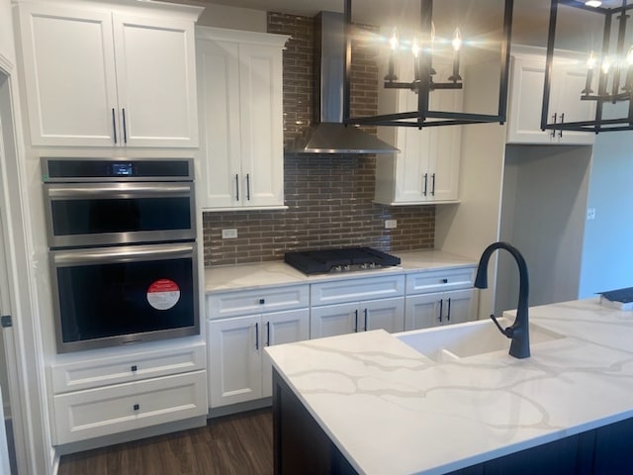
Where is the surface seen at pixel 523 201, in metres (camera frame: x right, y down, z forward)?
(1.99, -0.35, 4.27)

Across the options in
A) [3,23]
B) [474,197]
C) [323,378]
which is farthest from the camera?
[474,197]

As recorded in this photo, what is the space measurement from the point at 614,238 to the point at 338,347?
341 centimetres

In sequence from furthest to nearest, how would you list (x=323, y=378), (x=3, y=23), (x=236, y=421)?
(x=236, y=421), (x=3, y=23), (x=323, y=378)

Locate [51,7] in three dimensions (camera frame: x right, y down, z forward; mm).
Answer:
(-1339, -1164, 2248)

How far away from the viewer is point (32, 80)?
225cm

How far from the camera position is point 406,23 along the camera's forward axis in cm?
354

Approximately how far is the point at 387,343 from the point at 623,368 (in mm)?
893

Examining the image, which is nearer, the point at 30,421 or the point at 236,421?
the point at 30,421

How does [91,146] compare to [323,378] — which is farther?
[91,146]

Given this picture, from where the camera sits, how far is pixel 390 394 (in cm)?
150

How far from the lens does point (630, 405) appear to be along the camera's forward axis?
4.72ft

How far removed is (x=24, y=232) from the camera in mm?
2182

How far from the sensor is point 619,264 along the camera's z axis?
410cm

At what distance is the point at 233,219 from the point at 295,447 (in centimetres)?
204

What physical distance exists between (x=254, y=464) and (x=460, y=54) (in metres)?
2.39

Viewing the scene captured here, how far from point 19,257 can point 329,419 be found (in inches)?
69.4

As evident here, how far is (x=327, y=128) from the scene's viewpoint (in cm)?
329

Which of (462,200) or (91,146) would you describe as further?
(462,200)

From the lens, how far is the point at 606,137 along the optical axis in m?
3.79

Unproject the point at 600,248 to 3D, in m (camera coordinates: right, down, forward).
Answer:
(2.55, 0.10, 3.98)

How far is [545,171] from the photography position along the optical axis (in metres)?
4.02

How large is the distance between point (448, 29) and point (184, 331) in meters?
3.05
